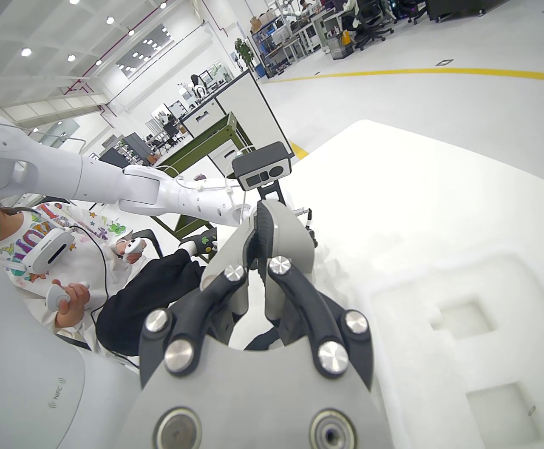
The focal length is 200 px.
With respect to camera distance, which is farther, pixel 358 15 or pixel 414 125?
pixel 358 15

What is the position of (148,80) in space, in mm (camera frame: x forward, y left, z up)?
(4989, 2992, 3382)

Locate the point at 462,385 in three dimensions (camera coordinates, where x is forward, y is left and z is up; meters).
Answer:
(0.169, -0.189, -0.166)

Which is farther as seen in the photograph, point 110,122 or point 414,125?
point 110,122

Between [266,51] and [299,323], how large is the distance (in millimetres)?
6251

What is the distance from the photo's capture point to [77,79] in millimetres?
4539

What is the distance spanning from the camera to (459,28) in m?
1.777

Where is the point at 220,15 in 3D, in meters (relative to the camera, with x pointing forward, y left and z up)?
(4.616, 1.099, 4.768)

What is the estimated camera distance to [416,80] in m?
1.628

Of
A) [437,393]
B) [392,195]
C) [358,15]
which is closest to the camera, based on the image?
[437,393]

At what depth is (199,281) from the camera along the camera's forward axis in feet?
2.253

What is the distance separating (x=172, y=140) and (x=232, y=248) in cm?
599.0

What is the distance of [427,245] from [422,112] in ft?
5.050

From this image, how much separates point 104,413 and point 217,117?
6.214 ft

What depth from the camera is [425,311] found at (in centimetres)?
22.6

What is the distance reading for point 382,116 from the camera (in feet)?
5.220

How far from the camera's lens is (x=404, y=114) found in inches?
57.20

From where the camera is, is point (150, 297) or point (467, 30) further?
point (467, 30)

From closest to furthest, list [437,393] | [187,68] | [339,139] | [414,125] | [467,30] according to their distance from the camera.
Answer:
[437,393] → [339,139] → [414,125] → [467,30] → [187,68]

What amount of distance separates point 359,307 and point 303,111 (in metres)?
2.804

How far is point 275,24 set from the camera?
4561mm

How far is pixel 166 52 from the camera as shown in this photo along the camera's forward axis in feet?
15.710
